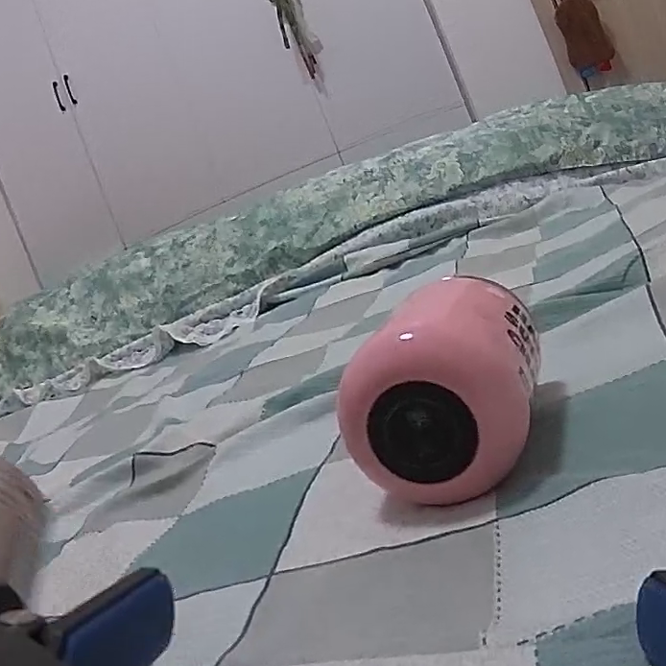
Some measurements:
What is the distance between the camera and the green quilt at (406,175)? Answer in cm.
106.7 cm
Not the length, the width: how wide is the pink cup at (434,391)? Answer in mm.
79 mm
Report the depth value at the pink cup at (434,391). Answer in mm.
284 mm
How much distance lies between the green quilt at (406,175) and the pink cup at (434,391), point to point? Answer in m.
0.858 m
